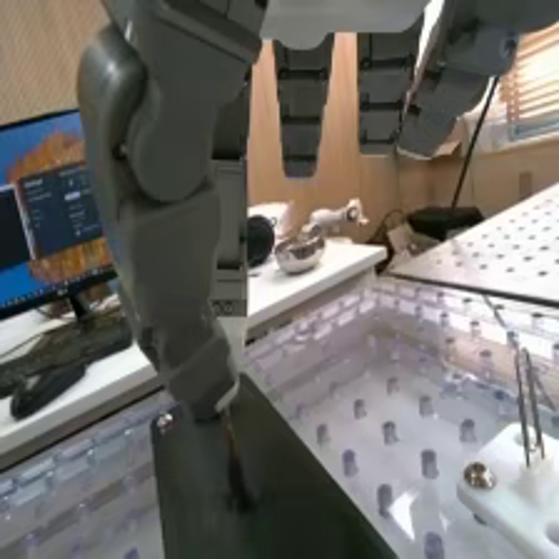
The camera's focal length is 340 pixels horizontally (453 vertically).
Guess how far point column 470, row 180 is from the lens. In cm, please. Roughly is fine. 262 centimeters
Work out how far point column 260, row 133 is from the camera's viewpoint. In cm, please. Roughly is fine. 257 centimeters
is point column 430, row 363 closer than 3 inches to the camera nope
